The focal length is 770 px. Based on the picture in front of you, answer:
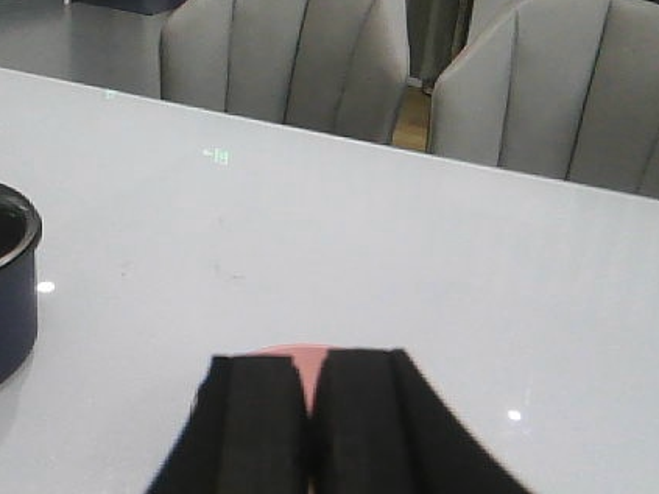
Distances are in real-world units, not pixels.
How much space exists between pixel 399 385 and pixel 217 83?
1399 mm

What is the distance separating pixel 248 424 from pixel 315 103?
1374 millimetres

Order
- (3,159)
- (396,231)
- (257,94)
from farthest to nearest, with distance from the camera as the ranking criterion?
(257,94) > (3,159) > (396,231)

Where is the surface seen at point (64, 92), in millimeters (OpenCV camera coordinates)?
(-362, -210, 1025)

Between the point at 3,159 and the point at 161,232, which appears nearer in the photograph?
the point at 161,232

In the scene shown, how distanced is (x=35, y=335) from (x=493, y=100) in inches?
37.70

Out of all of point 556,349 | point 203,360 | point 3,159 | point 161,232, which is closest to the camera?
point 203,360

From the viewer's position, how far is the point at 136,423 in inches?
18.33

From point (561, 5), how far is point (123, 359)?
1.058m

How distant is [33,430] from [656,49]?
1135 millimetres

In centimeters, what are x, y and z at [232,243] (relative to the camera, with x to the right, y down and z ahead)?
(-8.7, -0.3, 68.7)

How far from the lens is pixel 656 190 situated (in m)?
1.238

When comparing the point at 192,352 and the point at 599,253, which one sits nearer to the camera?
the point at 192,352

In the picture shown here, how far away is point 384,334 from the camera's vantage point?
584 mm

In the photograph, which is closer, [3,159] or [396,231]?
[396,231]

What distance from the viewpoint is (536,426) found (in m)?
0.511

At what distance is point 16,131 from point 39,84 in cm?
19.2

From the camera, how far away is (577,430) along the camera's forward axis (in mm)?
513

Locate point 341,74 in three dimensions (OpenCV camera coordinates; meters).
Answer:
(0.023, -0.316, 1.390)

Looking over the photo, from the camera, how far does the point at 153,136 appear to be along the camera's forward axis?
910 millimetres

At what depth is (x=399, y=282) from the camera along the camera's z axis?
65.8 centimetres

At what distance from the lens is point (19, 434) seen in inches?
17.49

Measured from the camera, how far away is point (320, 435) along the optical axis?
93 mm
